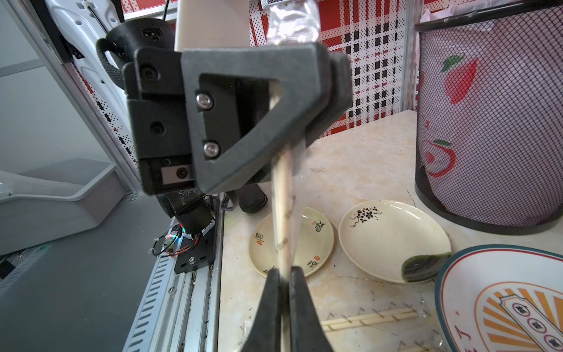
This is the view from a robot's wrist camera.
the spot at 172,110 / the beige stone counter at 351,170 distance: 0.469 m.
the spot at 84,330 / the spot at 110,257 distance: 0.146 m.
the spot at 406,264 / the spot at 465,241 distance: 0.104 m.
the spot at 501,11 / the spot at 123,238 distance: 0.704 m.
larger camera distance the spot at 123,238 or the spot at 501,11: The spot at 123,238.
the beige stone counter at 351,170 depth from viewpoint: 0.510 m.
